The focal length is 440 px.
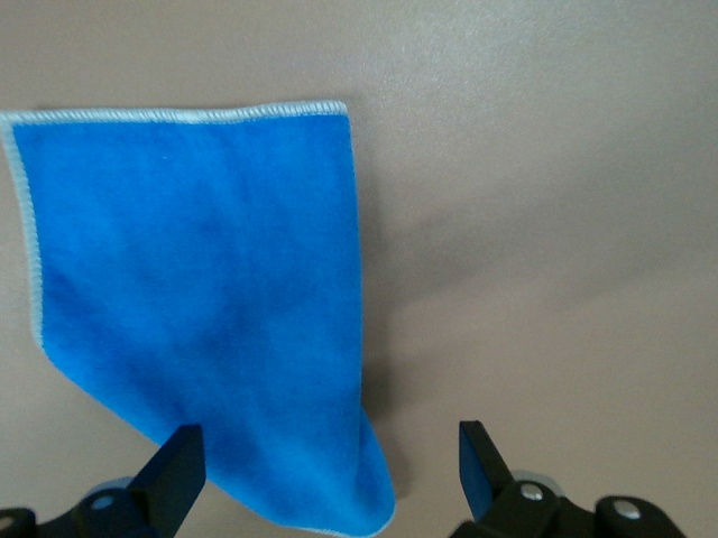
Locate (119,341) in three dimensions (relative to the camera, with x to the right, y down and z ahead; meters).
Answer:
(-0.136, 0.040, 0.242)

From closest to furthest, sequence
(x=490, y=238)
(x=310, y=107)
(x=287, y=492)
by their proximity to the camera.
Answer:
(x=310, y=107) < (x=490, y=238) < (x=287, y=492)

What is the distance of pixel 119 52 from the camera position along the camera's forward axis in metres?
0.204

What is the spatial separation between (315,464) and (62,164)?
0.673 feet

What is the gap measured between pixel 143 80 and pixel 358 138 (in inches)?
4.23

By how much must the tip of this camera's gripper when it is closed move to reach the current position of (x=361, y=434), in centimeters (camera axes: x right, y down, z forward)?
(1.1, 3.2, 8.0)

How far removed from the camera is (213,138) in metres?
0.211

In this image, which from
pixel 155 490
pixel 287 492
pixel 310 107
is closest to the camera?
pixel 155 490

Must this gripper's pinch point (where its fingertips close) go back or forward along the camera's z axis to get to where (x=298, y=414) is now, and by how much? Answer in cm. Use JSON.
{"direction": "forward", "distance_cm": 7.4}

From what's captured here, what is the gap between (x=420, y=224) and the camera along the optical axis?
0.225 metres

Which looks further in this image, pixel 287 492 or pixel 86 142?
pixel 287 492

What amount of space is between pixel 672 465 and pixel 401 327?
0.193m

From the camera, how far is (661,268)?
23.0cm

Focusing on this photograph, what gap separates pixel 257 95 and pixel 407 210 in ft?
0.303

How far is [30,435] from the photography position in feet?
0.866

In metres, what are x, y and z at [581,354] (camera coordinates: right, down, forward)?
(0.125, 0.048, 0.244)

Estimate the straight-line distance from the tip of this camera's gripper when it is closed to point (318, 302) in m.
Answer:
0.075

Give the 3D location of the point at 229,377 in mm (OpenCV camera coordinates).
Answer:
(-75, 61, 248)

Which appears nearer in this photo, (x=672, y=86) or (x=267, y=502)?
(x=672, y=86)

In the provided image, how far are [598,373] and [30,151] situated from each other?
0.326 m

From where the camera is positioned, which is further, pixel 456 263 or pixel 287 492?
pixel 287 492

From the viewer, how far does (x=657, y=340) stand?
242 millimetres

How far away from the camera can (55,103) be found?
0.691 ft

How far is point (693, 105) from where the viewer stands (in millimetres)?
208

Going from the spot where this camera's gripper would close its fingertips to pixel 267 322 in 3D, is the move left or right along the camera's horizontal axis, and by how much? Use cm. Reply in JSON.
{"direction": "left", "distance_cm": 4.0}

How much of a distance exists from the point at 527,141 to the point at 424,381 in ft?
0.462

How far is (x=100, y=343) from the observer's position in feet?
0.788
